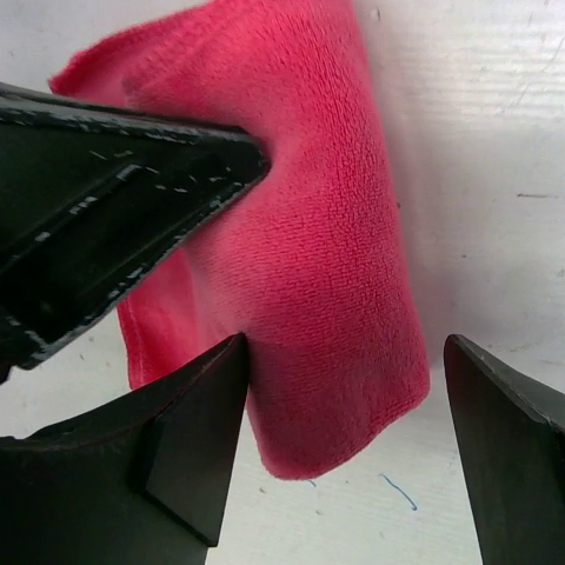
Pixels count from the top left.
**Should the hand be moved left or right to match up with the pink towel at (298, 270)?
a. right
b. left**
b

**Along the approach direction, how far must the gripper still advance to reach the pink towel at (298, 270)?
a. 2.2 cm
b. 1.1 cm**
b

